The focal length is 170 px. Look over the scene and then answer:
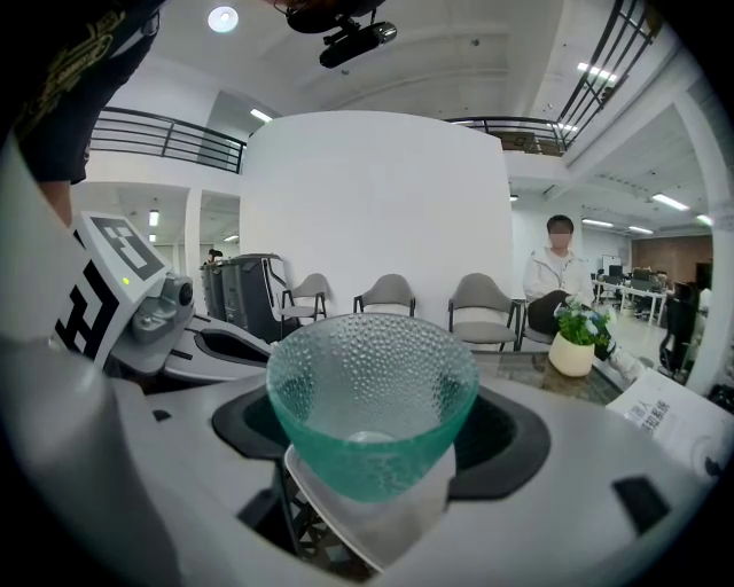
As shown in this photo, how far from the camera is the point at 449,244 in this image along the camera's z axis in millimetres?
1378

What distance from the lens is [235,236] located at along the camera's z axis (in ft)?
19.214

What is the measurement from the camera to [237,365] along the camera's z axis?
0.353 ft

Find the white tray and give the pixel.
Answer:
(380, 515)

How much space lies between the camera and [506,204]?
3.711ft

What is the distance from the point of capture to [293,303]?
1981 millimetres

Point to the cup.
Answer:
(372, 390)

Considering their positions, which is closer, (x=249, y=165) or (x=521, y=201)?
(x=249, y=165)

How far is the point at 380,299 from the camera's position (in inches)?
62.62

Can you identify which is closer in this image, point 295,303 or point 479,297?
point 479,297

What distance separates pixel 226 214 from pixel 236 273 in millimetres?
4334

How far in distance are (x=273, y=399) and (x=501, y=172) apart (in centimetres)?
186.0

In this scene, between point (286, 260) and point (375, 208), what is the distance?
140.7 cm

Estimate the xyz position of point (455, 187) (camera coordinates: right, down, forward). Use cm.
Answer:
(72.1, -88.0, 127.6)

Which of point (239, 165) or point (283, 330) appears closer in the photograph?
point (283, 330)

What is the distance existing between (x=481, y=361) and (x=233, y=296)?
7.019 feet

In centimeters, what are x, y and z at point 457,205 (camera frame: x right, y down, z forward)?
(72.2, -71.4, 130.0)

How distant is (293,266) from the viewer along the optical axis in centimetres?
215.7

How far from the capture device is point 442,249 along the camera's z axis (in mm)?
1407
